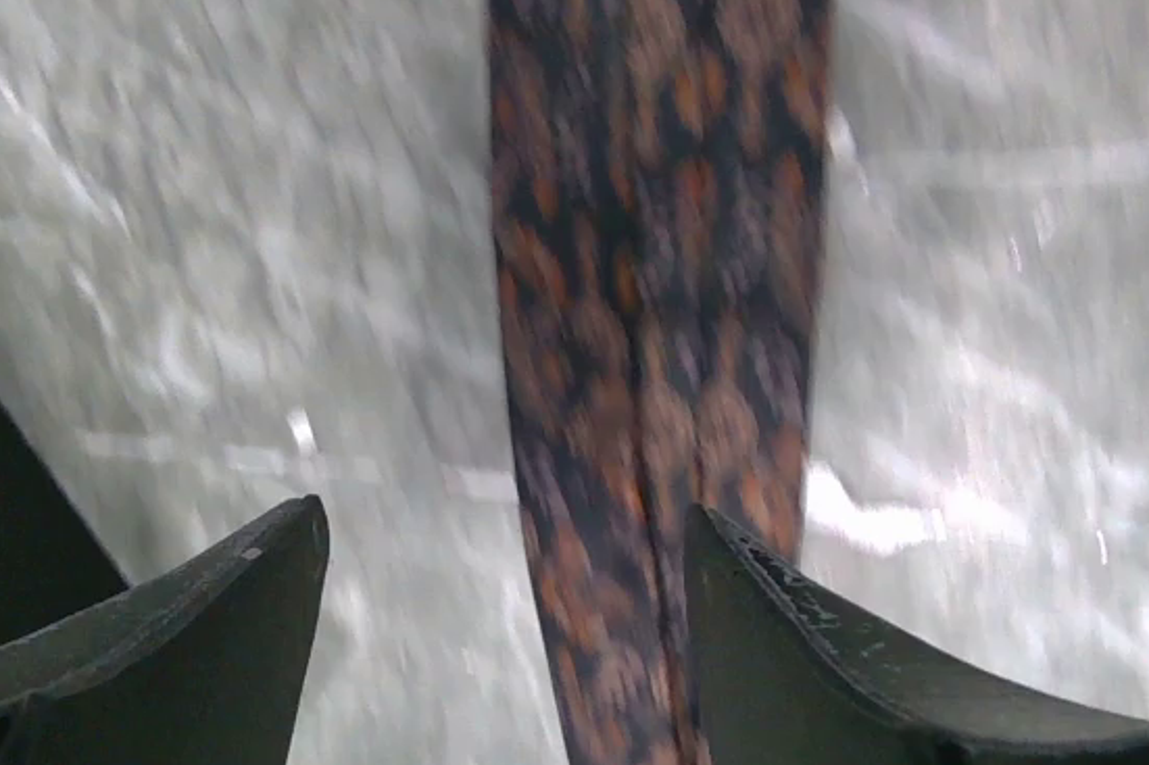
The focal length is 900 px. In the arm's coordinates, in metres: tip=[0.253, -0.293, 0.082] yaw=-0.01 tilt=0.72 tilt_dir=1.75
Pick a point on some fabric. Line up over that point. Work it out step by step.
Fabric: at (655, 7)
Spot straight below the gripper: (560, 439)
Offset right in the image ≈ 0.020 m
Offset up in the image ≈ 0.095 m
Image right, in the arm's axes = (cos(yaw), sin(yaw)) = (cos(-0.01), sin(-0.01)) = (1.000, -0.010)
Image up, in the arm's axes = (-sin(yaw), cos(yaw)) = (0.010, 1.000)
Move = offset right × image right + offset up × image up = 0.020 × (1.000, -0.010) + 0.095 × (0.010, 1.000) = (0.021, 0.095) m
Target = tip + move = (0.253, -0.293) + (0.021, 0.095) = (0.274, -0.198) m
Distance to move = √(0.021² + 0.095²) = 0.097 m
Lined up to begin with (within 0.02 m)? 0.097 ≥ 0.02, so no
